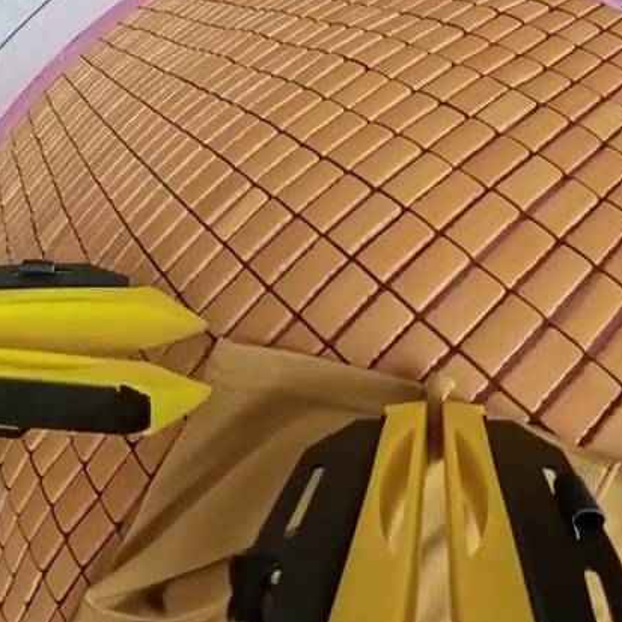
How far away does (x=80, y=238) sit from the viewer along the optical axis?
0.315 m

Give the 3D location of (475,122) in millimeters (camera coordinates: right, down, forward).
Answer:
(84, -110, 218)

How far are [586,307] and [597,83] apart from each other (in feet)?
0.531

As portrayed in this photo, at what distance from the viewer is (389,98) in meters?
0.249

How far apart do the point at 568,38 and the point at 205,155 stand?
257 millimetres

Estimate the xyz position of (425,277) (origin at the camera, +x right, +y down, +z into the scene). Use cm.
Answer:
(5.0, -1.6, 18.7)

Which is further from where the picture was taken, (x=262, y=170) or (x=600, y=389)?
(x=262, y=170)

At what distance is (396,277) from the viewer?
0.192m

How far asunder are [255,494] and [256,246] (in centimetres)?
12.6

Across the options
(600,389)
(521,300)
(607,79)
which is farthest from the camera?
(607,79)

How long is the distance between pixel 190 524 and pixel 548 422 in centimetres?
16.5

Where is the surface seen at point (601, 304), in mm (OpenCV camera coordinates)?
(121, -8, 152)

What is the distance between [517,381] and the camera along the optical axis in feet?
0.500

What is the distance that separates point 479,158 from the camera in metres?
0.205

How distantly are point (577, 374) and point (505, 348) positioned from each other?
3.2 centimetres

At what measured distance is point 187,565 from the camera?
0.560ft

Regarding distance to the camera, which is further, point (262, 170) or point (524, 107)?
point (262, 170)

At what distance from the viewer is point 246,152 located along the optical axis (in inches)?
10.64

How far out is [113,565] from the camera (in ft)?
0.619

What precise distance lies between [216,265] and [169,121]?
0.573 feet

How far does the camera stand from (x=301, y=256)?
21.8 centimetres

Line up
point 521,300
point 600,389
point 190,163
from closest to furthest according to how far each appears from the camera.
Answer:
point 600,389 → point 521,300 → point 190,163

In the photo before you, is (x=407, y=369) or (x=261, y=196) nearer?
(x=407, y=369)
